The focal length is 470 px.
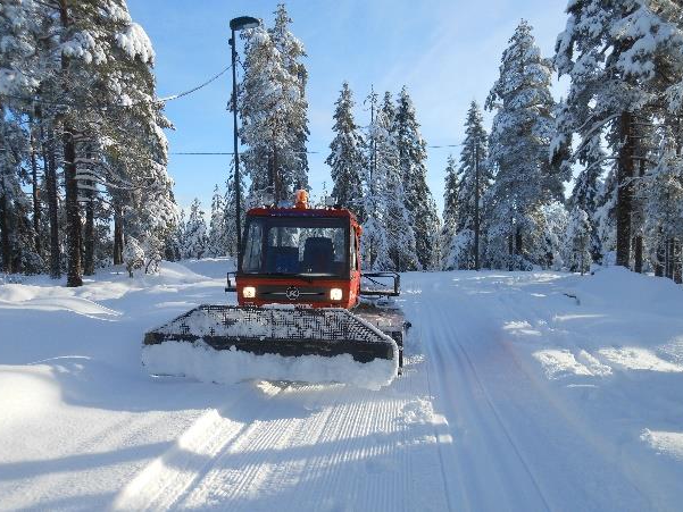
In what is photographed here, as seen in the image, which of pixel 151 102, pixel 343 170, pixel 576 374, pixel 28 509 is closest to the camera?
pixel 28 509

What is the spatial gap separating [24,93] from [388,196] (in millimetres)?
22609

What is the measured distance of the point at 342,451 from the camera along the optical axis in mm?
4114

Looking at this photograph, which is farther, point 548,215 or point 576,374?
point 548,215

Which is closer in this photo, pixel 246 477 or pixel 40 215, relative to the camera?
pixel 246 477

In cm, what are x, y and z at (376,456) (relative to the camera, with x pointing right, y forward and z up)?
(30, 399, -170)

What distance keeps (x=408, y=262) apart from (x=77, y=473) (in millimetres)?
34262

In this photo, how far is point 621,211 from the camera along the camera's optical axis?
1537 cm

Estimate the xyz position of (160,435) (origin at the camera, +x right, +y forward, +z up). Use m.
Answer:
(-1.56, 4.13, -1.56)

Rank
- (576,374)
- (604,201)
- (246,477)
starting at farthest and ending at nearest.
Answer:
1. (604,201)
2. (576,374)
3. (246,477)

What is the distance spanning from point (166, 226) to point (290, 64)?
1412 centimetres

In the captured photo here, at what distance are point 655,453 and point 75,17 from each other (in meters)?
18.1

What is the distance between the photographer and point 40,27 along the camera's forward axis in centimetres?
1543

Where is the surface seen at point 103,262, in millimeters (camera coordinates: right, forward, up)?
(-17670, 35560, -508)

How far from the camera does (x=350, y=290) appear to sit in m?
7.28

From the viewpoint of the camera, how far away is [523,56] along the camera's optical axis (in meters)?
28.8

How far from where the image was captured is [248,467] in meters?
3.80

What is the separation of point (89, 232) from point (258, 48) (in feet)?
44.6

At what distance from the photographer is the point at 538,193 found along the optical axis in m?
28.4

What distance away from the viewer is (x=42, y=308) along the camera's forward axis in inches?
316

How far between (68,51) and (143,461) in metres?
13.8

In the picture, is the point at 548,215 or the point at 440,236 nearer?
the point at 548,215

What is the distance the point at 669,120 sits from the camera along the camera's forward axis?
1430cm
